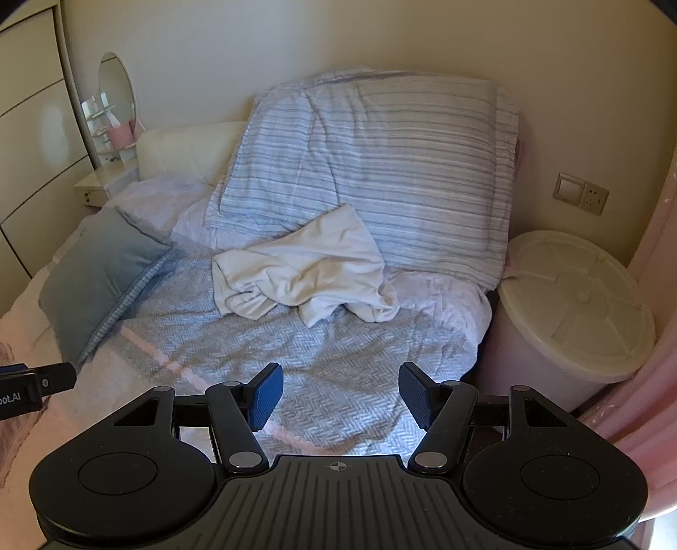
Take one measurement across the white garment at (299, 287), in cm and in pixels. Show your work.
Real size: about 34.2 cm
Endpoints: (235, 313), (382, 256)
Size in the image = sqrt((382 - 235)^2 + (313 - 256)^2) = 158 px
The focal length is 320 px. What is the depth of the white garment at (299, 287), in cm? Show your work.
Depth = focal length * real size / size in the image = 320 * 34.2 / 158 = 69.3 cm
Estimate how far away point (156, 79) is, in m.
1.038
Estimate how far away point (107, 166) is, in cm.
143.9
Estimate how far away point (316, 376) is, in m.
0.528
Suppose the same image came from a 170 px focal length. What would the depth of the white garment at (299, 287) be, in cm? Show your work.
Depth = focal length * real size / size in the image = 170 * 34.2 / 158 = 36.8 cm
